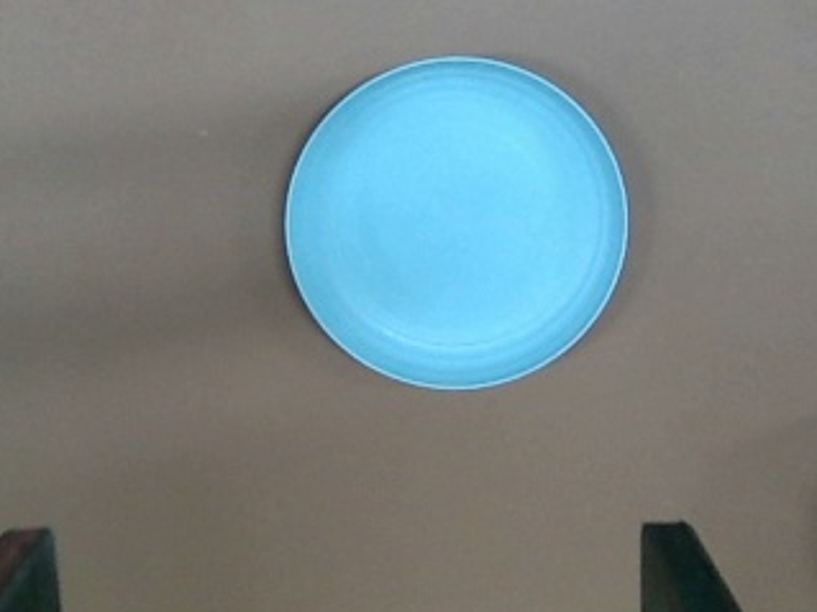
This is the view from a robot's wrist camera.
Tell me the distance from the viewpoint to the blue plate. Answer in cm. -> Approximately 59 centimeters
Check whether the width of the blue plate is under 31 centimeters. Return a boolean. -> True
